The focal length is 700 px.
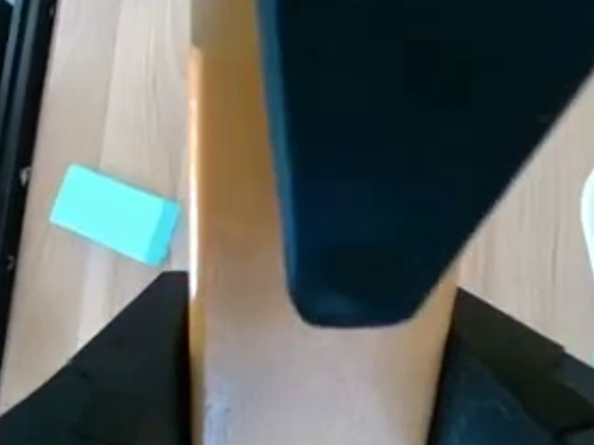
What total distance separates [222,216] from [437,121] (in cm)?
3.0

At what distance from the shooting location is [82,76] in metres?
0.366

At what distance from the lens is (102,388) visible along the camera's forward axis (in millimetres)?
66

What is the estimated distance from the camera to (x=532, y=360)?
7.8 centimetres

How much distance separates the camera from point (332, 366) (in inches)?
3.19

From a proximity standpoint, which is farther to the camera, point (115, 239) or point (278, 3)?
point (115, 239)

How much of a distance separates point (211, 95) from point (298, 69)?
0.073 feet

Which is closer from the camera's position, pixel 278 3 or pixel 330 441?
pixel 278 3

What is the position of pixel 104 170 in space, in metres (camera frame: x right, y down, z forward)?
(-0.099, -0.027, 0.347)

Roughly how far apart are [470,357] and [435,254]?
0.93 inches

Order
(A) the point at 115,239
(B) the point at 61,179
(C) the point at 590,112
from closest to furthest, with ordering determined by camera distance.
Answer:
(C) the point at 590,112 → (A) the point at 115,239 → (B) the point at 61,179

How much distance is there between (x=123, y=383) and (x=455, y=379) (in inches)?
1.54

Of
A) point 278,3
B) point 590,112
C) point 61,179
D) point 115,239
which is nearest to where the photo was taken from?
point 278,3

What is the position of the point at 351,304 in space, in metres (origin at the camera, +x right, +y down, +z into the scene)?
(0.005, 0.008, 0.068)

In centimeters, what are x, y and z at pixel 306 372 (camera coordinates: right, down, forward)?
(0.1, 1.7, 8.1)

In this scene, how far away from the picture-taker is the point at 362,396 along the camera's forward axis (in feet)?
0.273

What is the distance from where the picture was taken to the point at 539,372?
7.5 centimetres

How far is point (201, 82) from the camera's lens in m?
0.066

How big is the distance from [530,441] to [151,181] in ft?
0.929

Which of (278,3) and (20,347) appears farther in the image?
(20,347)

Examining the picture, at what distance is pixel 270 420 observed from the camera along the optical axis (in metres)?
0.084

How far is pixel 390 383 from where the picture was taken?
8.3 centimetres

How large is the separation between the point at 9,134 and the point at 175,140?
0.107 m
